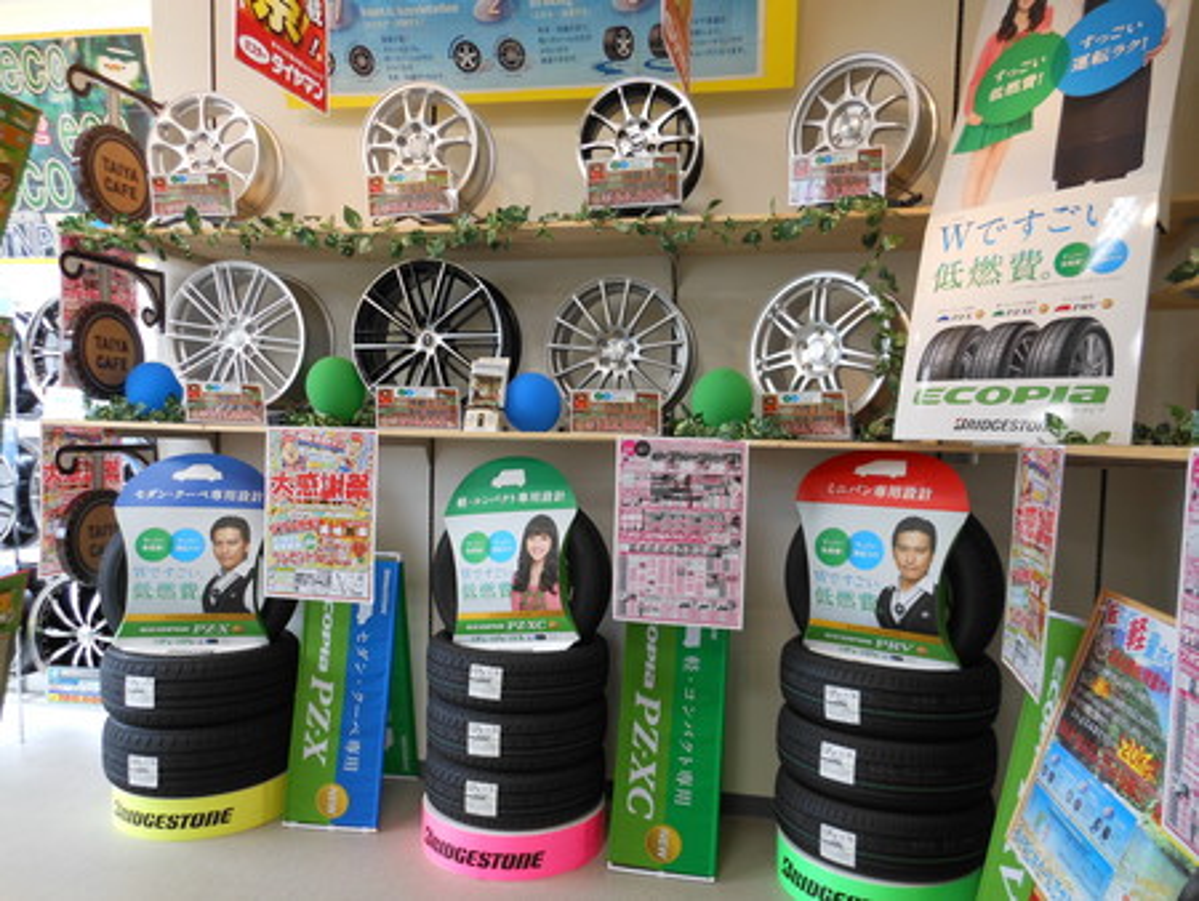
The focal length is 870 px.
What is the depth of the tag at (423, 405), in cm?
254.0
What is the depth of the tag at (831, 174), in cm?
230.0
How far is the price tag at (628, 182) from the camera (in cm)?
257.3
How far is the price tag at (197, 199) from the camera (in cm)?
284.8
